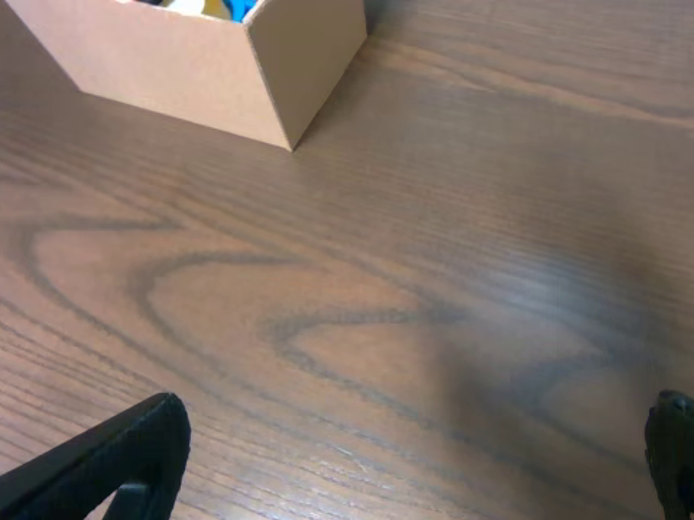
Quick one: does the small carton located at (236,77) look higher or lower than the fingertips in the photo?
higher

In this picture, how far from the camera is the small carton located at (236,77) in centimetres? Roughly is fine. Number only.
28

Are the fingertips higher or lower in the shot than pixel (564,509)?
higher

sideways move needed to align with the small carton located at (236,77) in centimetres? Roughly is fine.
left: 11

